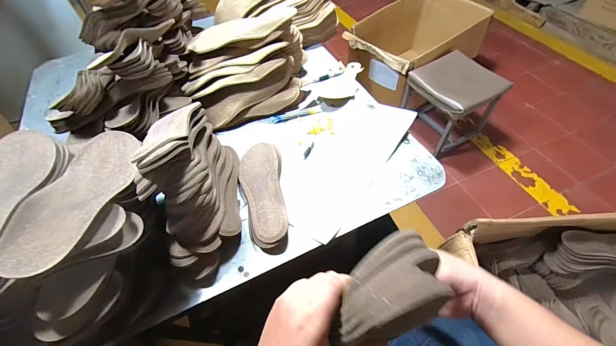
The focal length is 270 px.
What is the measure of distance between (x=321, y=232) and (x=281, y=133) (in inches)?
10.81

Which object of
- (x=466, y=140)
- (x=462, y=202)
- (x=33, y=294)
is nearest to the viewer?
(x=33, y=294)

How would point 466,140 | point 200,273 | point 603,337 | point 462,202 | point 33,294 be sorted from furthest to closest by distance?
point 466,140, point 462,202, point 603,337, point 200,273, point 33,294

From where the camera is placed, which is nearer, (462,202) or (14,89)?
(462,202)

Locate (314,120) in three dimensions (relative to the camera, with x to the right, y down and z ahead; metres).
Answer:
(0.017, -0.135, 0.688)

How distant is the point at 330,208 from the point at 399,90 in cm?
81.3

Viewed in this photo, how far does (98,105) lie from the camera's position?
1.660ft

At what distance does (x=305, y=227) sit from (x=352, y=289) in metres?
0.233

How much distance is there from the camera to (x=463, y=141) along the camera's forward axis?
120.3cm

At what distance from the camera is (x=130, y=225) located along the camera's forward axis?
1.226 feet

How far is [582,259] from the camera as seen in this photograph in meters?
0.673

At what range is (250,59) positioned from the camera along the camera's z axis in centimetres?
63.8

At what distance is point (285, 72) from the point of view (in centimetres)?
66.7

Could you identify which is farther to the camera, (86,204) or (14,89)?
(14,89)

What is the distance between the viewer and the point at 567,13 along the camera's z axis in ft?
5.250

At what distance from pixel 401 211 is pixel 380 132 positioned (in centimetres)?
51.6

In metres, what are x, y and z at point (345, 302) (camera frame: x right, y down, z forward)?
(0.040, 0.137, 0.288)

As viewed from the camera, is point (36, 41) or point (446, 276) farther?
point (36, 41)

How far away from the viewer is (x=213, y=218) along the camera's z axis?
1.530 feet

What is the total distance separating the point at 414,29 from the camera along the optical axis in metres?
1.493

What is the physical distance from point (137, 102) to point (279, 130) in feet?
0.984

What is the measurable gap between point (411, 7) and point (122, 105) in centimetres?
141.9

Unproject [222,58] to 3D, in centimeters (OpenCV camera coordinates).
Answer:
(-20.9, -28.0, 65.9)
